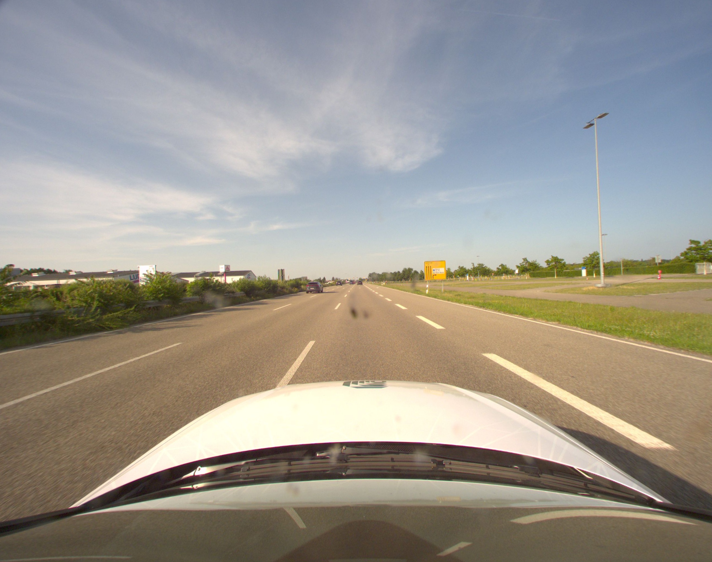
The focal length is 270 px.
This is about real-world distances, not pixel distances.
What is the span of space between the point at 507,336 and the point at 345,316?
648 centimetres

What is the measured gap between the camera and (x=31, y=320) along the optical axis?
26.7 feet

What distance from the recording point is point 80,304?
9.69 m

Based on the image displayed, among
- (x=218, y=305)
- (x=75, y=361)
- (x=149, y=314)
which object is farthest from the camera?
(x=218, y=305)

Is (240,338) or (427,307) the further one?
(427,307)

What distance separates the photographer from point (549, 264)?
6990 centimetres

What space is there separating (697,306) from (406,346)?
21.0 m

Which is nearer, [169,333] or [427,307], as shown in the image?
[169,333]

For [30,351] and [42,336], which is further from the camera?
[42,336]

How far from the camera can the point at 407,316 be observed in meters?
11.4

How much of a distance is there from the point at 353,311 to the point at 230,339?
6916 millimetres

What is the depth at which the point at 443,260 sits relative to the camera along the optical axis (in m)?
31.0

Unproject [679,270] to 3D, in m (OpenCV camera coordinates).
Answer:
(68.02, -1.95, 56.80)

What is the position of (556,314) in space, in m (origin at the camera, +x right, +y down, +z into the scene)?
(7.43, 1.33, 10.13)

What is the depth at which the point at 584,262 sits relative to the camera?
2353 inches

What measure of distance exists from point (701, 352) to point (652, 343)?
2.58 feet

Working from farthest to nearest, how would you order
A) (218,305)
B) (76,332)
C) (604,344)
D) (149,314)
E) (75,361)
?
(218,305)
(149,314)
(76,332)
(604,344)
(75,361)

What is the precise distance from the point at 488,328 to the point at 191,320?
1181 cm

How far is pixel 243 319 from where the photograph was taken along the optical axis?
11481 mm

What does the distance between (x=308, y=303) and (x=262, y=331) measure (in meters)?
10.4

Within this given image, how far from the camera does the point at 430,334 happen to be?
761 cm

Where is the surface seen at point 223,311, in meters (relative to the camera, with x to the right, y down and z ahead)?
(-7.72, 1.78, 14.94)

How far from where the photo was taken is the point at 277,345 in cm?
648
